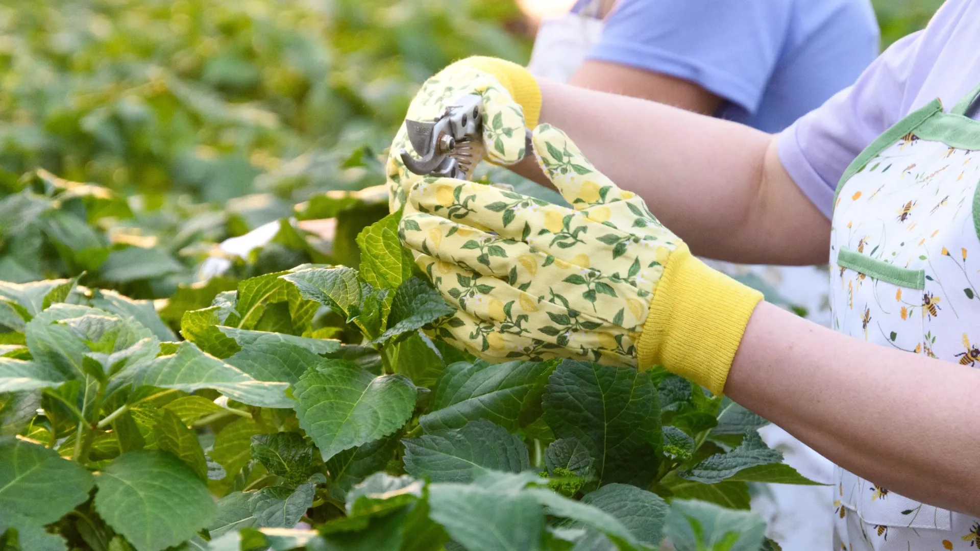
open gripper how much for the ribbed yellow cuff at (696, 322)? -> 0.070 m or so.
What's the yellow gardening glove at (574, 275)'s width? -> Looks like 0.117 m.
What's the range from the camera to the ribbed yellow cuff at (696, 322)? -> Roughly 0.813 m.
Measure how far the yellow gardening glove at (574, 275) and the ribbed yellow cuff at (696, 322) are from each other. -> That's roughly 0.078 m.
